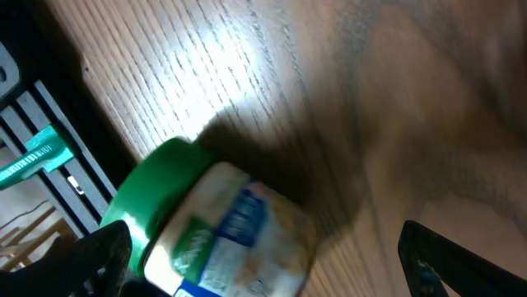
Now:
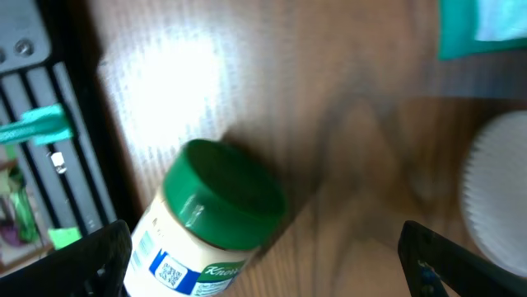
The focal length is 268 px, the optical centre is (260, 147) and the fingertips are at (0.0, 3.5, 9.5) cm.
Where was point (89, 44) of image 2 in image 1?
[65, 52]
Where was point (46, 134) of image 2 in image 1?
[52, 158]
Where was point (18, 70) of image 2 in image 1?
[7, 100]
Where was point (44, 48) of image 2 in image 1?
[14, 70]
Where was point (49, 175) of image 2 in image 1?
[71, 198]
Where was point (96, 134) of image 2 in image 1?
[95, 147]
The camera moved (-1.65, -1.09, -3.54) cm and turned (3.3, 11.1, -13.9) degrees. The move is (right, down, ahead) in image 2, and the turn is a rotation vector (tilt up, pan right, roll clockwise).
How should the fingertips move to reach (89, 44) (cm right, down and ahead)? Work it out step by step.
In image 1: (65, 52)
Lens distortion: small
Without the rotation = (65, 52) rotated by (-3.3, -11.1, 13.9) degrees = (12, -3)
Disparity in x = 12 - 89 = -77 px
Pixels from centre = 12 - 260 = -248 px
Depth = (focal length × move right - pixels from centre × move ahead) / disparity = (268 × (-1.65) - (-248) × (-3.54)) / (-77) = (-442.2 - 877.92) / (-77) = -1320.12 / (-77) = 17.1 cm
Right of the camera ≈ -11.1 cm
Down from the camera ≈ -6.6 cm
Offset = (right, down, depth) - fingertips = (-11.1, -6.6, 17.1) - (0.0, 3.5, 9.5) = (-11.1, -10.1, 7.6) cm
Between the fingers? no
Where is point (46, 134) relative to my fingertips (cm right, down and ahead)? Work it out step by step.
In image 1: (52, 158)
Lens distortion: small
Without the rotation = (52, 158) rotated by (-3.3, -11.1, 13.9) degrees = (-44, 110)
Disparity in x = -44 - 46 = -90 px
Pixels from centre = -44 - 260 = -304 px
Depth = (focal length × move right - pixels from centre × move ahead) / disparity = (268 × (-1.65) - (-304) × (-3.54)) / (-90) = (-442.2 - 1076.16) / (-90) = -1518.36 / (-90) = 16.9 cm
Right of the camera ≈ -13.7 cm
Down from the camera ≈ -0.8 cm
Offset = (right, down, depth) - fingertips = (-13.7, -0.8, 16.9) - (0.0, 3.5, 9.5) = (-13.7, -4.3, 7.4) cm
Between the fingers? no
